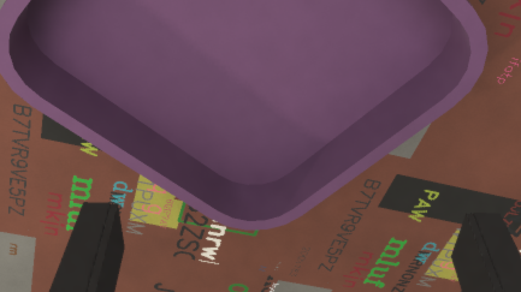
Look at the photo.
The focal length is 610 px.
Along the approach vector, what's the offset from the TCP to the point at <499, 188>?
around 5.2 inches
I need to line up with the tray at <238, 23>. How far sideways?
left 0.6 inches
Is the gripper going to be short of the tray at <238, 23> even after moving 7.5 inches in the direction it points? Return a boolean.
false
